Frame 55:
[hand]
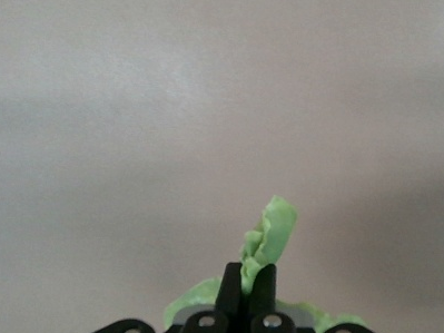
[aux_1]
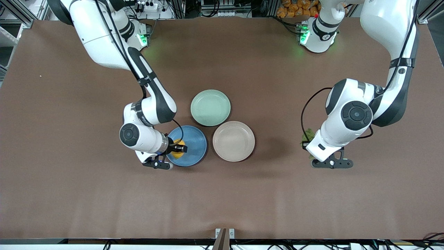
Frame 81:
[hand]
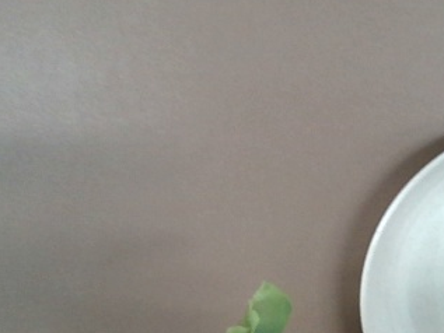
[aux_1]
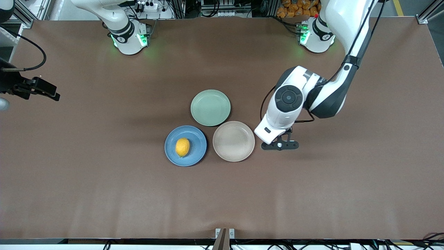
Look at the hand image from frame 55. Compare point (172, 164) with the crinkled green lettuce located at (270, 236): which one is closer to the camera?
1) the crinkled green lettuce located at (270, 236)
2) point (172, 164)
1) the crinkled green lettuce located at (270, 236)
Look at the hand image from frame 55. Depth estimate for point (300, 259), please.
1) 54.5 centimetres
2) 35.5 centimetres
2) 35.5 centimetres
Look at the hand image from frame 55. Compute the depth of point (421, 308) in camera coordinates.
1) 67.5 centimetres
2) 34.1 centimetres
2) 34.1 centimetres
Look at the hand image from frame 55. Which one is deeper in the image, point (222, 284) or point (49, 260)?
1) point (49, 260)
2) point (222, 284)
1) point (49, 260)
